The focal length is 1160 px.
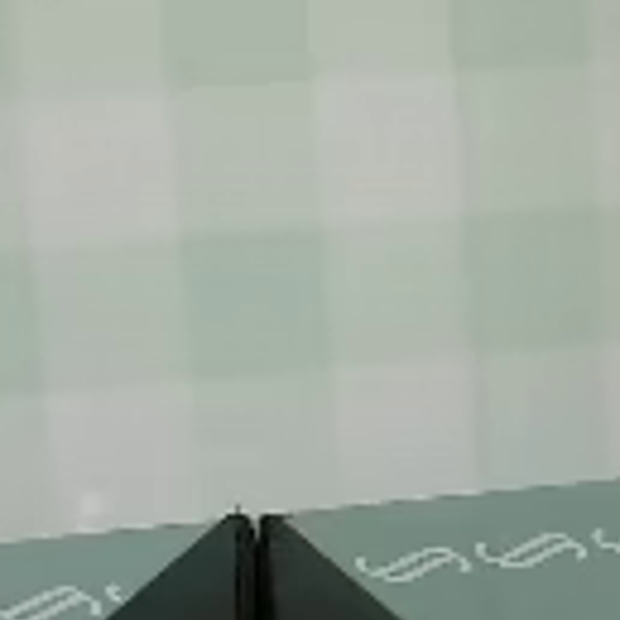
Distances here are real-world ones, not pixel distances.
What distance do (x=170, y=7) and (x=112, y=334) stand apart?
0.09 metres

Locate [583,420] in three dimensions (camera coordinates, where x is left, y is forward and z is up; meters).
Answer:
(-0.077, 0.326, -0.031)

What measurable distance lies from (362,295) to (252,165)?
46mm

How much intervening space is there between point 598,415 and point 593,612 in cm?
5.7

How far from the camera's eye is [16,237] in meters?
0.30

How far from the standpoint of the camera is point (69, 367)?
0.30m

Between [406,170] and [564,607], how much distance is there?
0.13 meters

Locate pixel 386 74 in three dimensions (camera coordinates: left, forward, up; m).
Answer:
(-0.020, 0.313, 0.063)

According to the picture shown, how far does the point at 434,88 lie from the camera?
12.39 inches

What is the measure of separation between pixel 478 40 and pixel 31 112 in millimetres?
120

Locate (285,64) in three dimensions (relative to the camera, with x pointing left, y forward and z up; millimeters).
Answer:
(6, 309, 65)

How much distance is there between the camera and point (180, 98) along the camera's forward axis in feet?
1.00

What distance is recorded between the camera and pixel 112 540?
309 millimetres

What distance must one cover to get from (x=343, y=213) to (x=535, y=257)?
0.179ft

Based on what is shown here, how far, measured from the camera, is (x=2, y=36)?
298 millimetres

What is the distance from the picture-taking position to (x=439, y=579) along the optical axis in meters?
0.32

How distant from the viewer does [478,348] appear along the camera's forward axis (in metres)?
0.32

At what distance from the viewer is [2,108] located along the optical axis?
299 mm
